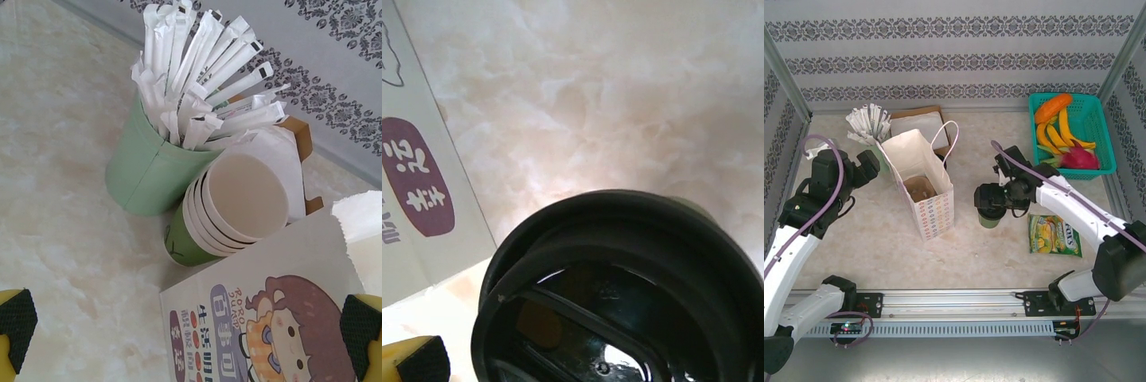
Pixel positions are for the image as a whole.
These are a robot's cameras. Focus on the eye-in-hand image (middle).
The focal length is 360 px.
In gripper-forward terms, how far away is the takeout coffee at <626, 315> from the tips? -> 0.6 centimetres
